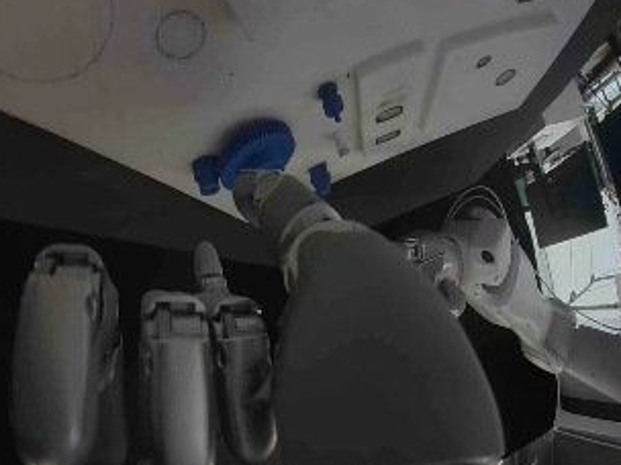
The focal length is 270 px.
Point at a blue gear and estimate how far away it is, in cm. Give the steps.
Position in the image: (272, 145)
Endpoints: (222, 163), (293, 138)
Apparent span = sqrt((293 - 222)^2 + (163 - 138)^2) = 75 px
True span ≈ 5.4 cm
Depth = focal length * true span / apparent span = 270 * 5.4 / 75 = 19.4 cm
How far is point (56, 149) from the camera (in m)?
0.134
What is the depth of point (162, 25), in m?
0.096
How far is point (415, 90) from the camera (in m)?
0.182
